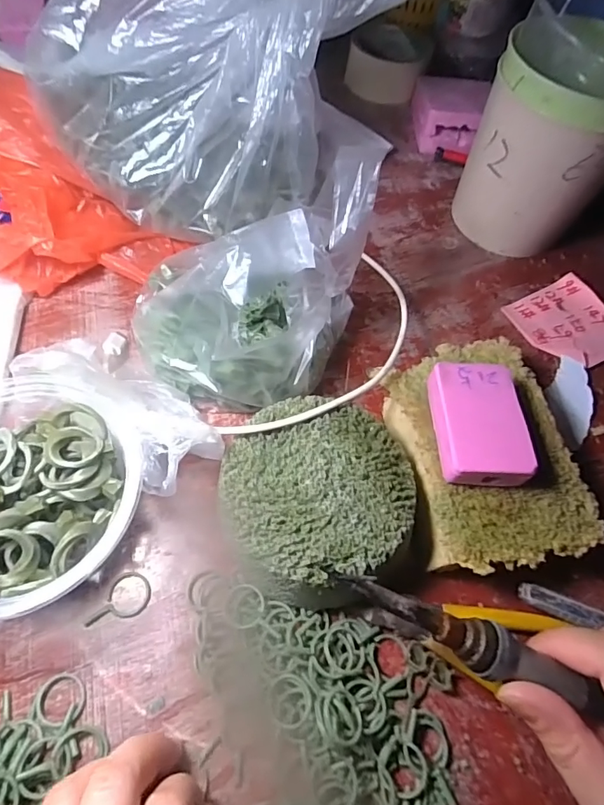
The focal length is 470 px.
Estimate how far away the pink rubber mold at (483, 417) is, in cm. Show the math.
Opposite edges: (482, 363), (482, 486)
Real span ≈ 6.8 cm
Span in the image = 486 − 363 = 123 px
Distance from the camera = focal length × real span ÷ span in the image = 470 × 6.8 ÷ 123 = 26.0 cm
